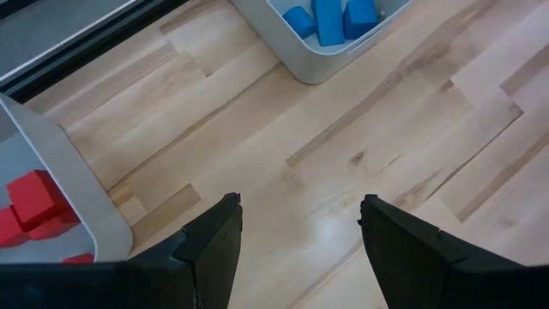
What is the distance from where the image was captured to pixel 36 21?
4.041 ft

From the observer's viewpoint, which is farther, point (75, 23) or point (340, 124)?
point (75, 23)

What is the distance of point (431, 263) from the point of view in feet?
0.209

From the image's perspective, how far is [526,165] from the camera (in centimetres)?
32.0

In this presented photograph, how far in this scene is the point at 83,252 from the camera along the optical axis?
0.915ft

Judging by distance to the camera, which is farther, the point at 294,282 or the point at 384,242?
the point at 294,282

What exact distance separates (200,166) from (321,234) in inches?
5.89

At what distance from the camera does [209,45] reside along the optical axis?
329 mm

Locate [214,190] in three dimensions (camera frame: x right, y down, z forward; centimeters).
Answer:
(-6.6, 3.5, 29.9)

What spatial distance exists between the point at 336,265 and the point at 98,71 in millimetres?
343

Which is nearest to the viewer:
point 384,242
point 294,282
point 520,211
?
point 384,242

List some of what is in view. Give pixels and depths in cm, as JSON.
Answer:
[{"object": "blue-block bin", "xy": [322, 59], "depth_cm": 25.2}, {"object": "red-block bin", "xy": [81, 202], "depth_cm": 22.7}]

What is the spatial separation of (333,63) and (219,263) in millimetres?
239

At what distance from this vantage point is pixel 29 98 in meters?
0.306

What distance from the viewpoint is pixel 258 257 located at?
0.288m

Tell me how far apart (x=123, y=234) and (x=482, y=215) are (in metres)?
0.378

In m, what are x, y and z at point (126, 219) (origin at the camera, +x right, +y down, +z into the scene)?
(-0.157, 0.065, 0.289)

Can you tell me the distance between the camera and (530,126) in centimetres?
32.9
